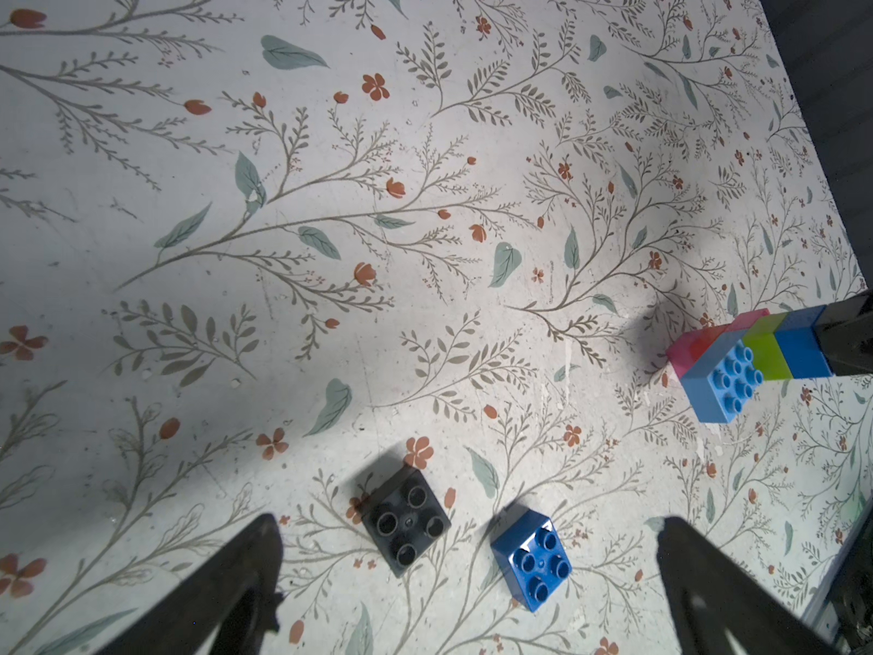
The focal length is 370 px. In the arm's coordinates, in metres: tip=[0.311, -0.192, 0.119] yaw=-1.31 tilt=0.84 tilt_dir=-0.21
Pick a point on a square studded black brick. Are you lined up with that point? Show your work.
Square studded black brick: pixel (405, 519)
Spot straight below the gripper: (398, 490)
Offset right in the image ≈ 0.004 m
Offset up in the image ≈ -0.011 m
Image right, in the arm's axes = (cos(yaw), sin(yaw)) = (cos(-1.31), sin(-1.31)) = (0.258, -0.966)
Image up, in the arm's axes = (-sin(yaw), cos(yaw)) = (0.966, 0.258)
Move = offset right × image right + offset up × image up = 0.004 × (0.258, -0.966) + (-0.011) × (0.966, 0.258) = (-0.010, -0.007) m
Target = tip + move = (0.311, -0.192) + (-0.010, -0.007) = (0.301, -0.199) m
Distance to move = √((-0.010)² + (-0.007)²) = 0.012 m
Lined up (within 0.02 m)? 0.012 < 0.02, so yes
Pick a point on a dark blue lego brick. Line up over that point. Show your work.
Dark blue lego brick: pixel (529, 549)
Spot straight below the gripper: (398, 490)
Offset right in the image ≈ 0.071 m
Offset up in the image ≈ -0.031 m
Image right, in the arm's axes = (cos(yaw), sin(yaw)) = (cos(-1.31), sin(-1.31)) = (0.258, -0.966)
Image up, in the arm's axes = (-sin(yaw), cos(yaw)) = (0.966, 0.258)
Move = offset right × image right + offset up × image up = 0.071 × (0.258, -0.966) + (-0.031) × (0.966, 0.258) = (-0.012, -0.077) m
Target = tip + move = (0.311, -0.192) + (-0.012, -0.077) = (0.299, -0.269) m
Distance to move = √((-0.012)² + (-0.077)²) = 0.078 m
Already lined up (within 0.02 m)? 0.078 ≥ 0.02, so no
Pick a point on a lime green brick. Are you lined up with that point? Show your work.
Lime green brick: pixel (769, 360)
Spot straight below the gripper: (398, 490)
Offset right in the image ≈ 0.225 m
Offset up in the image ≈ 0.065 m
Image right, in the arm's axes = (cos(yaw), sin(yaw)) = (cos(-1.31), sin(-1.31)) = (0.258, -0.966)
Image up, in the arm's axes = (-sin(yaw), cos(yaw)) = (0.966, 0.258)
Move = offset right × image right + offset up × image up = 0.225 × (0.258, -0.966) + 0.065 × (0.966, 0.258) = (0.121, -0.201) m
Target = tip + move = (0.311, -0.192) + (0.121, -0.201) = (0.432, -0.393) m
Distance to move = √(0.121² + (-0.201)²) = 0.235 m
Lined up (within 0.02 m)? 0.235 ≥ 0.02, so no
